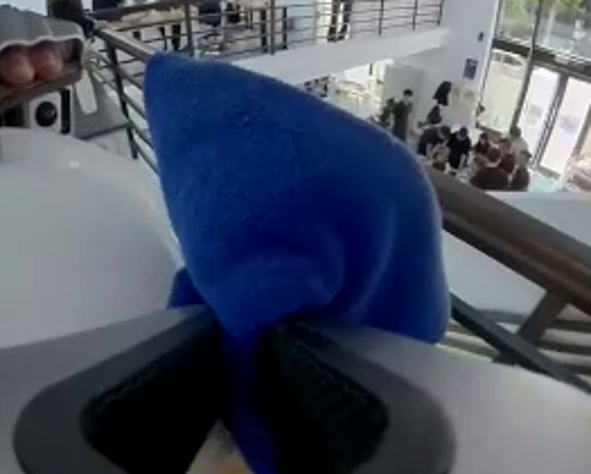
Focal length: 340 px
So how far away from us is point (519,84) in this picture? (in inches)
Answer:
251.8 in.
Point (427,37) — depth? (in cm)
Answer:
620.2 cm.
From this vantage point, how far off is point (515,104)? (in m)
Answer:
6.684 m.
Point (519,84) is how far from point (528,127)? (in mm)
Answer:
963 mm.
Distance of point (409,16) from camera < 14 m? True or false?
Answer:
True.
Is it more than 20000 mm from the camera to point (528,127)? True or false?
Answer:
False.
